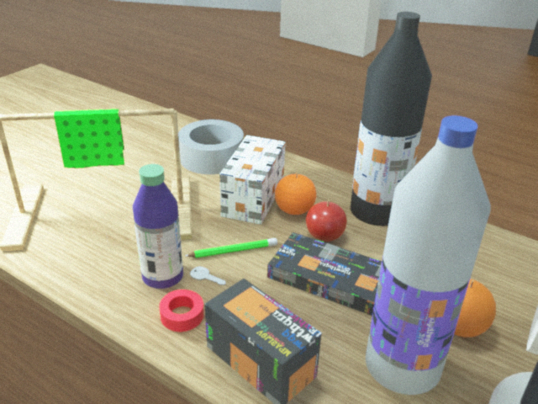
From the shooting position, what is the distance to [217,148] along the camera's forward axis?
3.217ft

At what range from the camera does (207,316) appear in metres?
0.653

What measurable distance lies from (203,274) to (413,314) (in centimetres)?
31.7

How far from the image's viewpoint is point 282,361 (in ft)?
1.904

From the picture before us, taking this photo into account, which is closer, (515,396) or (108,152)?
(515,396)

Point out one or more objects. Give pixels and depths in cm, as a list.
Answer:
- box (327, 272): 76.3 cm
- pencil (233, 248): 82.5 cm

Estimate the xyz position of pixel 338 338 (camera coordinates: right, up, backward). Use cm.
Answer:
(8.4, -16.6, -70.2)

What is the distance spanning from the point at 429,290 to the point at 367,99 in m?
0.340

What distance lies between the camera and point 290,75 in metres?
3.250

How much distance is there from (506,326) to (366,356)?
0.638 ft

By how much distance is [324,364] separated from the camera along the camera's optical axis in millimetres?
669

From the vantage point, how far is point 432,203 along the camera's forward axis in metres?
0.507

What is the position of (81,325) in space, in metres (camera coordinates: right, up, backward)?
(-0.238, -0.156, -0.730)

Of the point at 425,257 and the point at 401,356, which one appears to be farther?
the point at 401,356

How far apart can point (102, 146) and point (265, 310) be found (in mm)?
360

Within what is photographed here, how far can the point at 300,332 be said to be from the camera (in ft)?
2.011

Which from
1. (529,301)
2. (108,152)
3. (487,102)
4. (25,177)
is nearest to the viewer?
(529,301)

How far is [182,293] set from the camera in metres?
0.733
